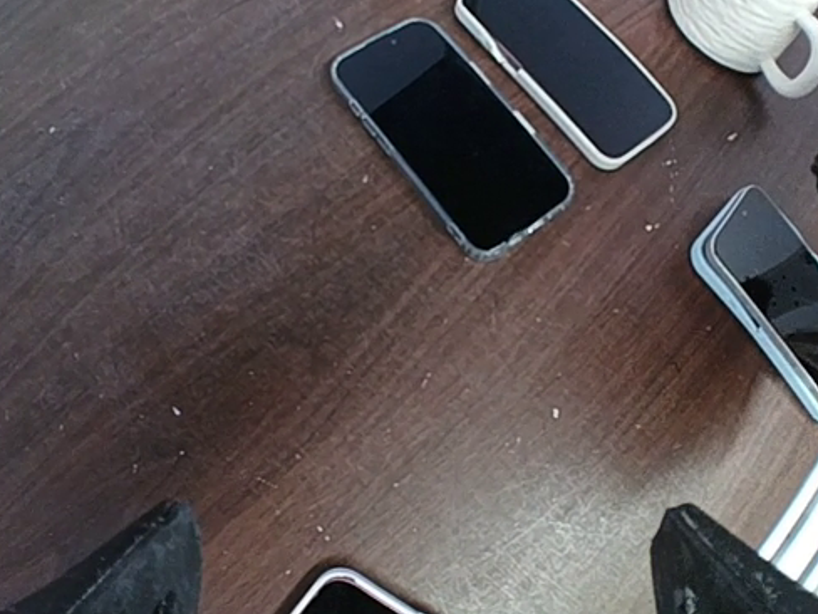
Q: Which side edge, left or right, would the white-rimmed phone at (751, 255) leave the frame through if it took the shortest horizontal path out?
A: right
Q: With x increasing rightward, is the step dx from the white-rimmed phone at (751, 255) to the image centre positive?
A: no
